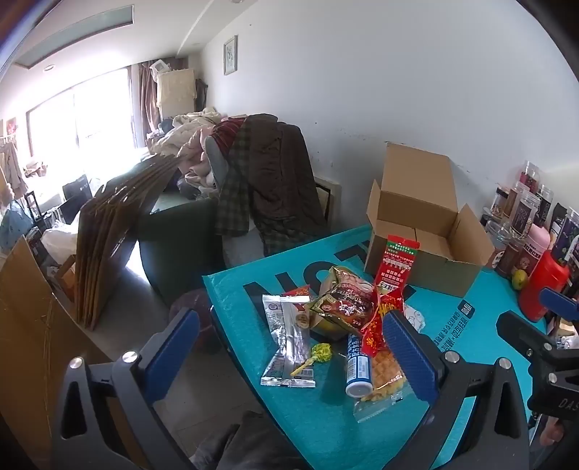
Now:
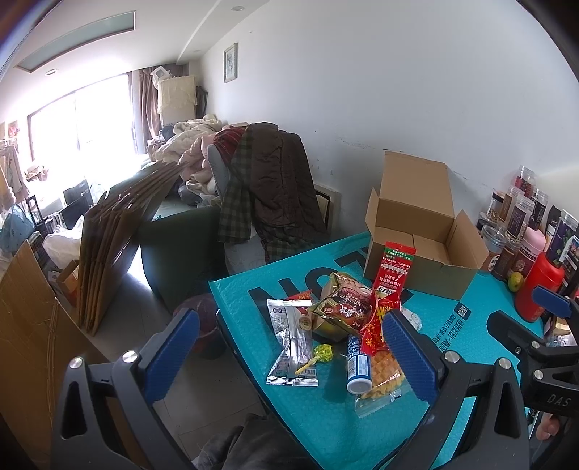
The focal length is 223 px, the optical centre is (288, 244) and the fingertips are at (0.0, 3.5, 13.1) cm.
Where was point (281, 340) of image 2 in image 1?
[276, 338]
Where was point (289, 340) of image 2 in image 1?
[285, 338]
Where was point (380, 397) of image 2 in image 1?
[381, 399]
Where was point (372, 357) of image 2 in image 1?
[373, 358]
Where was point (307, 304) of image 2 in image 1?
[305, 300]
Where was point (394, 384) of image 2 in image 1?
[396, 387]
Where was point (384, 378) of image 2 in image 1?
[385, 380]
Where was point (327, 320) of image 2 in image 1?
[325, 318]
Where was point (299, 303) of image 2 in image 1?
[297, 299]
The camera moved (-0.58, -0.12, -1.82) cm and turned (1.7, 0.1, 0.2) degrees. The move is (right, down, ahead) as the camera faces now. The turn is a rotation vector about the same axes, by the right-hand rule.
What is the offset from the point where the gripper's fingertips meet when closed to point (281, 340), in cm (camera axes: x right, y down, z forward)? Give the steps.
In image 1: (276, 338)
Lens distortion: small
Corrected for the turn = (276, 338) rotated by (-1.7, -0.1, -0.2) degrees = (276, 346)
Parallax in y = 346 - 340 = 6 px, too small to triangulate
Depth ≈ 27.6 cm
Right of the camera ≈ -1.0 cm
Down from the camera ≈ 12.7 cm
Offset = (right, down, depth) - fingertips = (-1.0, 12.7, 27.6) - (0.0, 3.5, 13.1) = (-1.0, 9.2, 14.5) cm
Would the fingertips close on that exact spot? no
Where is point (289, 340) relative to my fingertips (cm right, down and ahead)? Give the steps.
In image 1: (285, 338)
Lens distortion: small
Corrected for the turn = (285, 338) rotated by (-1.7, -0.1, -0.2) degrees = (285, 346)
Parallax in y = 346 - 340 = 6 px, too small to triangulate
Depth ≈ 27.2 cm
Right of the camera ≈ 0.1 cm
Down from the camera ≈ 12.6 cm
Offset = (right, down, depth) - fingertips = (0.1, 12.6, 27.2) - (0.0, 3.5, 13.1) = (0.1, 9.1, 14.1) cm
Would the fingertips close on that exact spot? no
